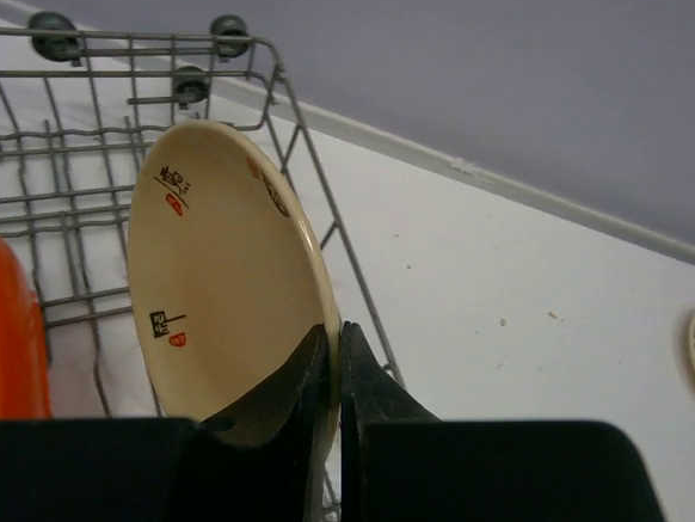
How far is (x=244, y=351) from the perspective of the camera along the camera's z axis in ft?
0.672

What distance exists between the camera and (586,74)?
1.336ft

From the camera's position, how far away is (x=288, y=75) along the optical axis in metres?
0.456

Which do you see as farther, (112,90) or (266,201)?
(112,90)

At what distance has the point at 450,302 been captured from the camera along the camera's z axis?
0.430 m

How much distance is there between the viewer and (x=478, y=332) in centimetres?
42.5

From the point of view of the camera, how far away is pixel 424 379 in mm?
387

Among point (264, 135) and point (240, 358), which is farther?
point (264, 135)

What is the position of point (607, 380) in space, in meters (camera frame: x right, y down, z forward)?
(0.252, 0.116, 0.448)

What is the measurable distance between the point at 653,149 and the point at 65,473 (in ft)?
1.827

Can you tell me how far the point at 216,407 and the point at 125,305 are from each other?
15.9cm

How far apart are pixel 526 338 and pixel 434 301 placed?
0.098 m

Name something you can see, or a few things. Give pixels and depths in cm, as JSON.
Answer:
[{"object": "cream plate", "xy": [226, 281], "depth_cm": 20.7}]

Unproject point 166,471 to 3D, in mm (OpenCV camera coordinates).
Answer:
(-12, 14, 32)

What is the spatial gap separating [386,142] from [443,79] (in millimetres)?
89

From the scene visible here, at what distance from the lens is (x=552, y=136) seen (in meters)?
0.472

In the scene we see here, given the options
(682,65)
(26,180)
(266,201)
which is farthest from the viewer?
(682,65)

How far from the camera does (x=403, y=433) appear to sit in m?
0.034
